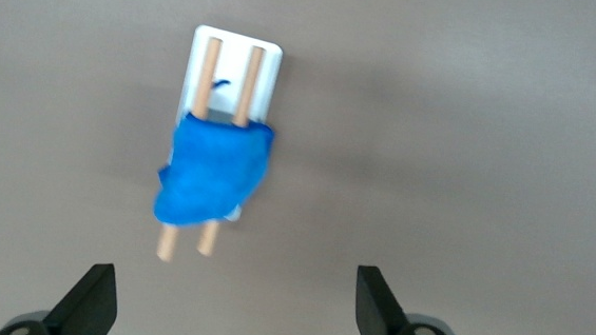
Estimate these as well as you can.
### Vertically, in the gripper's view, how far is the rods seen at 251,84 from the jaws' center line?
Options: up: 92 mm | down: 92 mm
up: 92 mm

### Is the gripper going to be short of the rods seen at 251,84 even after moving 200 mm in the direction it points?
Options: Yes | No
Yes

